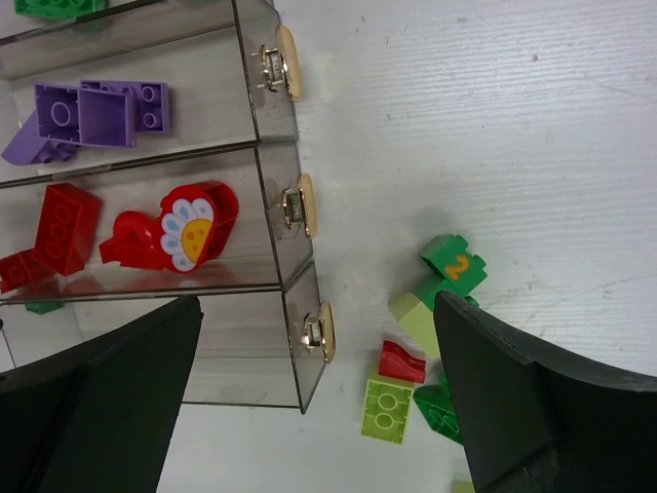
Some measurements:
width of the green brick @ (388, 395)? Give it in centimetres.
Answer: 3.1cm.
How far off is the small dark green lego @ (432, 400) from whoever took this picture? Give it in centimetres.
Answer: 27.8cm.
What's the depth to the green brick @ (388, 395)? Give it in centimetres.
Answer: 27.9cm.
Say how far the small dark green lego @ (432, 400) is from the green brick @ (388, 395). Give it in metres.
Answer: 0.030m.
